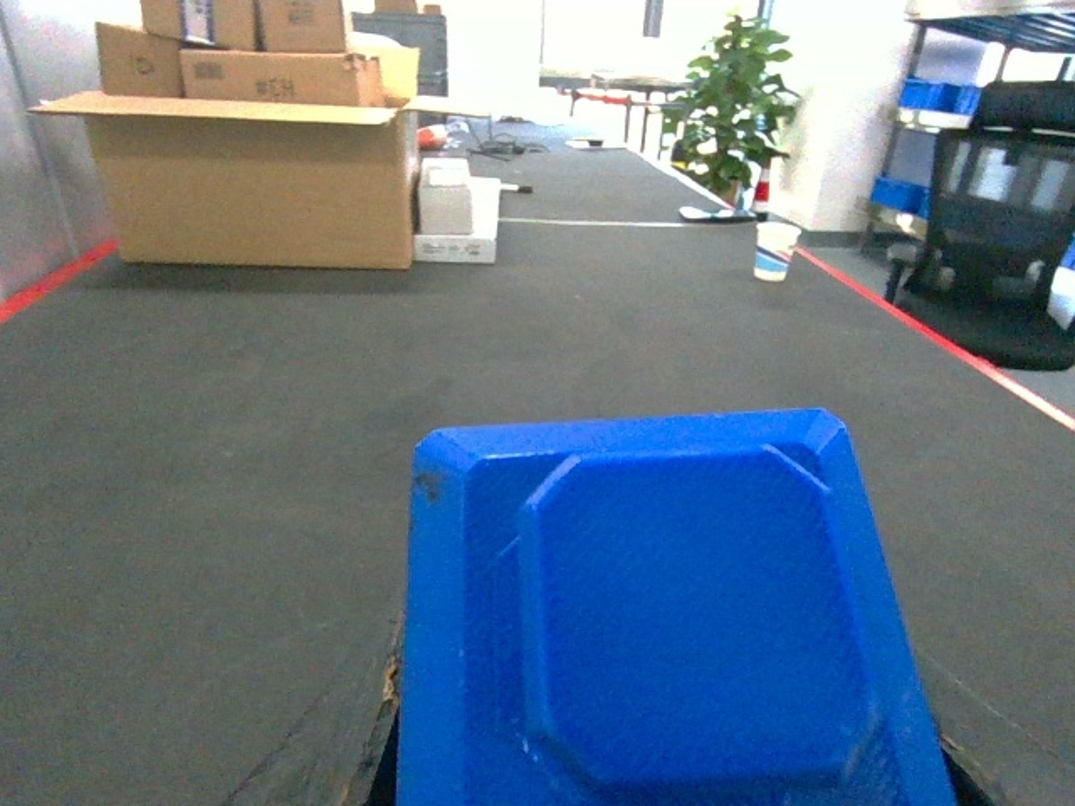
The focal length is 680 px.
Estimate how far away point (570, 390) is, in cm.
78.9
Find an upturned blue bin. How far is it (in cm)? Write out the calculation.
Pixel: (665, 613)
Endpoints: (407, 607), (899, 607)
Size in the image = 899 - 407 = 492 px
Real size ≈ 4.8 cm
Distance from the camera = focal length × real size / size in the image = 680 × 4.8 / 492 = 6.6 cm
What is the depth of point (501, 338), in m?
0.905
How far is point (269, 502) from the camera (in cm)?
57.2
